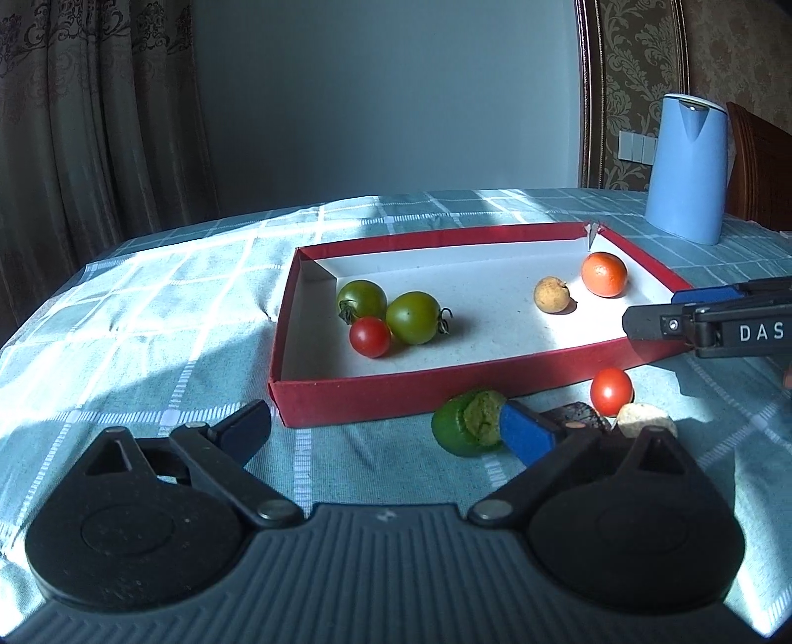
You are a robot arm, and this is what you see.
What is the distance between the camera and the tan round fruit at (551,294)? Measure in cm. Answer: Approx. 25.7 cm
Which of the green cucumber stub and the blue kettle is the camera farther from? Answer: The blue kettle
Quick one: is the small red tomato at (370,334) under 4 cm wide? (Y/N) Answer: Y
